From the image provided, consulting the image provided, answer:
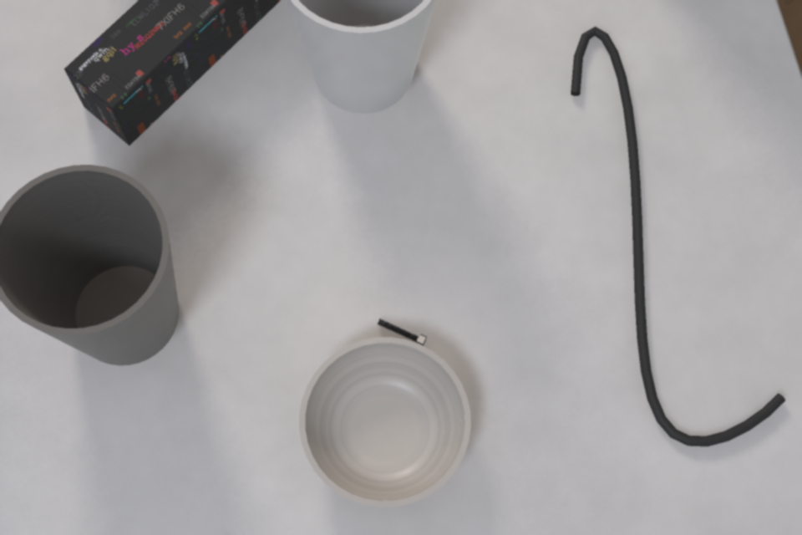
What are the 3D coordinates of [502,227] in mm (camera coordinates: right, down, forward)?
(55, -22, 650)

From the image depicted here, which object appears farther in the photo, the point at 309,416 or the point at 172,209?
the point at 172,209

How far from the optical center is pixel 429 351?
0.600 metres

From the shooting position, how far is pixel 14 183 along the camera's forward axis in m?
0.652

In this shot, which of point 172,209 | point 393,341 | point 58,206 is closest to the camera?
point 58,206

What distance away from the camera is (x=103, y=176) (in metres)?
0.546

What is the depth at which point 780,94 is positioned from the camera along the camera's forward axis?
2.226ft

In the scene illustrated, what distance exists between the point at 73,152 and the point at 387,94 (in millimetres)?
177

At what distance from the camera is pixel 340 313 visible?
632mm

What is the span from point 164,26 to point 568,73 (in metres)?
0.227

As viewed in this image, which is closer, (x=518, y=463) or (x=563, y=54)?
(x=518, y=463)

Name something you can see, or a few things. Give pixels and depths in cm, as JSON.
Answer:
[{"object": "bowl", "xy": [384, 422], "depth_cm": 61.0}]

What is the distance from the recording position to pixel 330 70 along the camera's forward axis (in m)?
0.618

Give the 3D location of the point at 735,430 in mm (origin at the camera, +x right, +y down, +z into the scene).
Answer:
(172, 84, 611)

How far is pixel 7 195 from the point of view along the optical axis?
2.133ft

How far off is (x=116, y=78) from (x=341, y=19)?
13.3cm

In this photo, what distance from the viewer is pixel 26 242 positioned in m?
0.560

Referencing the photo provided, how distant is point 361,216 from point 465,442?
0.142 metres
